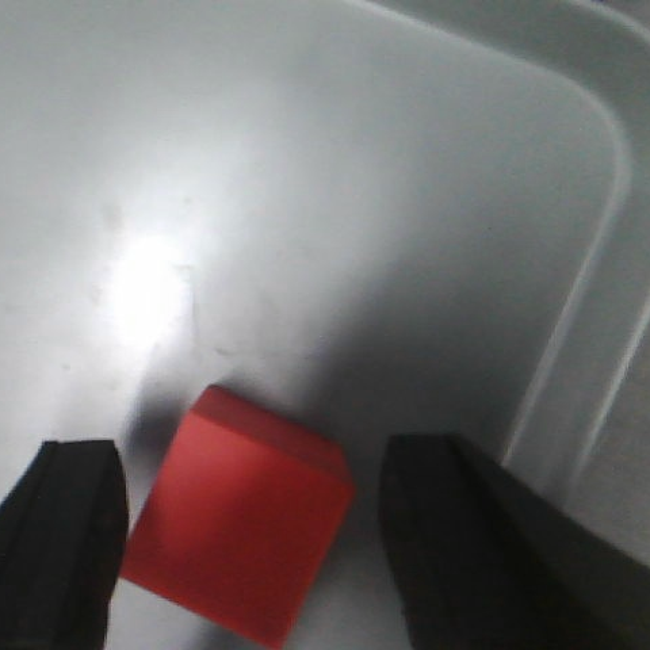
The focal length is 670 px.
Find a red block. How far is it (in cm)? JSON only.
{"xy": [239, 528], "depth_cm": 13.0}
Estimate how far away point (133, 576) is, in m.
0.130
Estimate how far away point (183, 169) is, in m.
0.169
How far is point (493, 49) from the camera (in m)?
0.162
